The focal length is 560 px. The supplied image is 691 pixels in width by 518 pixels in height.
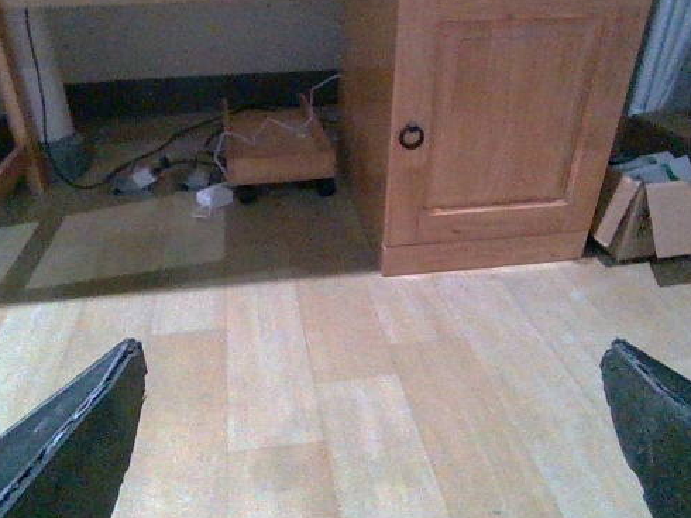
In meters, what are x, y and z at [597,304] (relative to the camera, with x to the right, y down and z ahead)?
(0.435, 0.078, 0.990)

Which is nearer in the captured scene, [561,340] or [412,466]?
[412,466]

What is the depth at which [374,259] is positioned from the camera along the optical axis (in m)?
1.107

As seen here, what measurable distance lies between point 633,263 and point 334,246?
22.61 inches

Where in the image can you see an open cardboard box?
[688, 206]

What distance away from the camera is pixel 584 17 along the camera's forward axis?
883mm

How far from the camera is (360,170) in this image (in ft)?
3.846

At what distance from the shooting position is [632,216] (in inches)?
41.38

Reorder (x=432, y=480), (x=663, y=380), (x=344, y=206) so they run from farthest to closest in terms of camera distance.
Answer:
(x=344, y=206) > (x=432, y=480) > (x=663, y=380)

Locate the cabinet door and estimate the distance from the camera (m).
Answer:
(506, 102), 0.939 m

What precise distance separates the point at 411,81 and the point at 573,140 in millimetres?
325

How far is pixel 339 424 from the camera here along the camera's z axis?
2.562ft

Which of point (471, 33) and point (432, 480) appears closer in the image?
point (432, 480)

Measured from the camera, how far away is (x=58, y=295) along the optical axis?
1.012 m

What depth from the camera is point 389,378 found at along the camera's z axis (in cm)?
84.9

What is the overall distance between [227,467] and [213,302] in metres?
0.344

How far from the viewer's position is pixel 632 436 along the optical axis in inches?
3.70

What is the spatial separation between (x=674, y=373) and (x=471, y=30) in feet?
2.855

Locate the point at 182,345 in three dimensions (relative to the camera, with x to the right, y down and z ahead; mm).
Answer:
(-263, 139, 903)
